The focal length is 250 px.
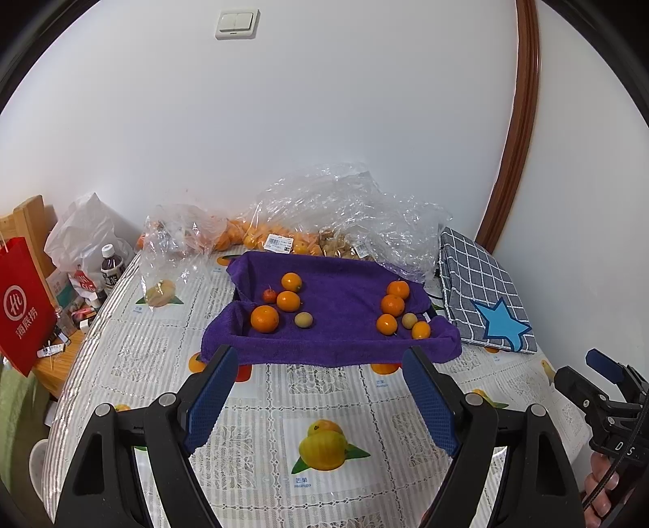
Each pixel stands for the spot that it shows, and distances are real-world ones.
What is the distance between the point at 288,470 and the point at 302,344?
0.504ft

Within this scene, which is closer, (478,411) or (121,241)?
(478,411)

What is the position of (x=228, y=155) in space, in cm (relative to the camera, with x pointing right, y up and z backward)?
(-21.1, 28.8, -49.1)

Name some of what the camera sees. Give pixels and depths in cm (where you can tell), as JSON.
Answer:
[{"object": "red paper bag", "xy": [22, 301]}, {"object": "bottle", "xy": [112, 266], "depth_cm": 39.0}, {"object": "small red fruit", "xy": [269, 295], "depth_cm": 38.6}, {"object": "pale round fruit", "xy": [303, 320], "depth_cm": 35.8}, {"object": "purple towel", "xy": [341, 309], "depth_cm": 41.4}]

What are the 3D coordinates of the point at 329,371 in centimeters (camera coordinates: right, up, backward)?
(1.1, -11.9, -31.8)

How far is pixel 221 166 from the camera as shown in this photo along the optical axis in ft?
1.65

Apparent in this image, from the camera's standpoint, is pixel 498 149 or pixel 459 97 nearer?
pixel 459 97

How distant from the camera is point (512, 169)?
539mm

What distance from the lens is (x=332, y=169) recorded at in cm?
54.9

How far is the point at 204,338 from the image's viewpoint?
0.29 m

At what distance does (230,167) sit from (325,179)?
22.4 centimetres

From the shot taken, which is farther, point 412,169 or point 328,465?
point 412,169

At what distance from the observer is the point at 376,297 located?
450mm

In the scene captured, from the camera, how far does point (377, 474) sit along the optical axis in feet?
0.67

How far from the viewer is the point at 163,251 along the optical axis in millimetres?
382

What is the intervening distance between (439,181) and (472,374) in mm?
512

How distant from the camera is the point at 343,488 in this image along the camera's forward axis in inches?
7.47

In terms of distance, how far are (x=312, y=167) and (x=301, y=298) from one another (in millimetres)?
320
